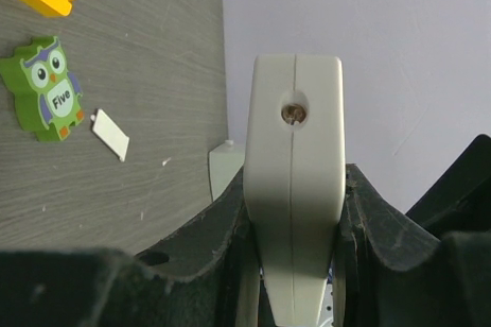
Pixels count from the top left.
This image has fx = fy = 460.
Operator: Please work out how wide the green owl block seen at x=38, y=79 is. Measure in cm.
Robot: ~4.8 centimeters
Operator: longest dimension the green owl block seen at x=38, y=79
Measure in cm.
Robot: ~7.2 centimeters
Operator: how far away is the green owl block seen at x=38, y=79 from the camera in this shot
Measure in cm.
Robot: ~31.9 centimeters
